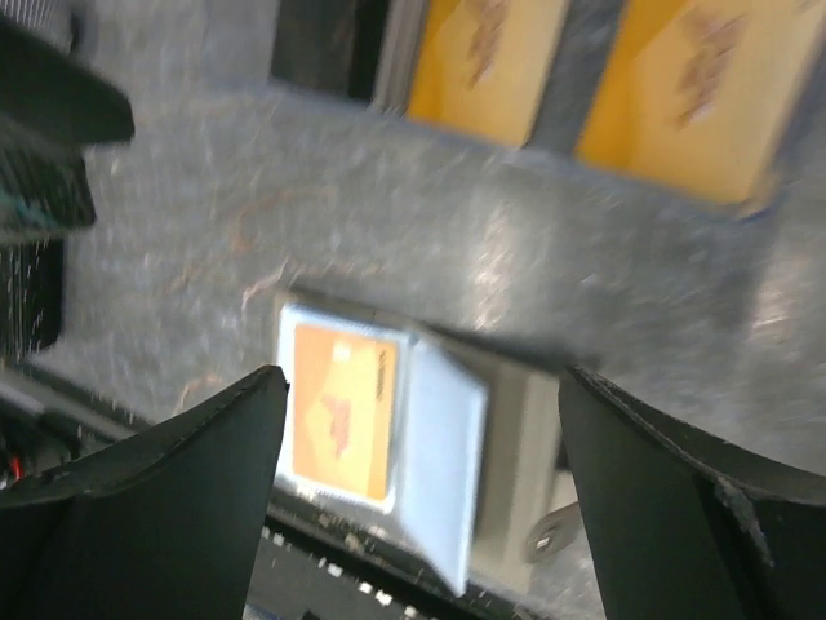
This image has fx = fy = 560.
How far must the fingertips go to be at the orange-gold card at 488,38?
About 14.1 cm
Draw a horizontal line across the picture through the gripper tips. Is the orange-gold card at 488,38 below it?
No
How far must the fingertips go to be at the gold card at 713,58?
About 13.1 cm
